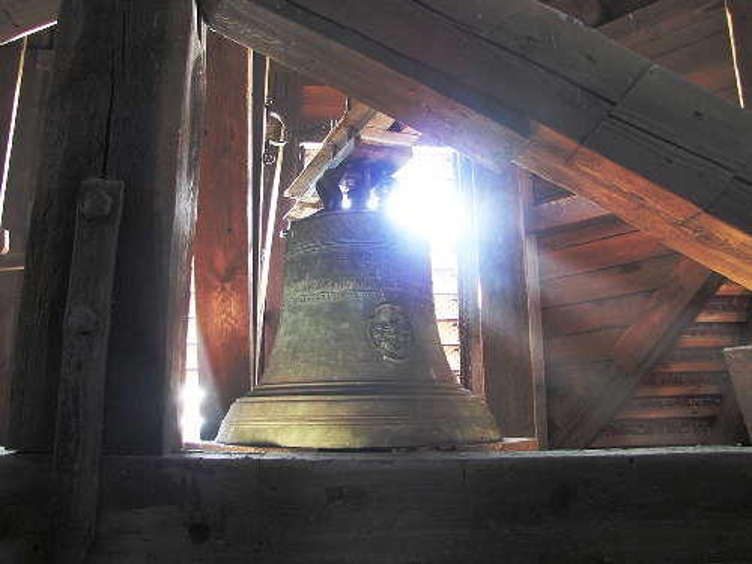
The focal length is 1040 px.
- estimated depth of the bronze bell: 3.38 m
